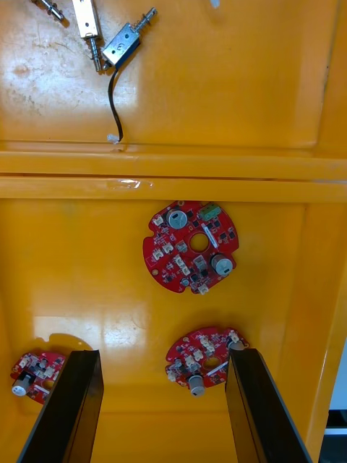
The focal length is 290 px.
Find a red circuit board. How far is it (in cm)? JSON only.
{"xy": [162, 255], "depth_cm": 26.2}
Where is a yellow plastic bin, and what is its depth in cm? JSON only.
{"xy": [241, 108], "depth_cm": 24.3}
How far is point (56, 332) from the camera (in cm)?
30.1
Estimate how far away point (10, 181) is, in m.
0.192
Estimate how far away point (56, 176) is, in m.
0.193
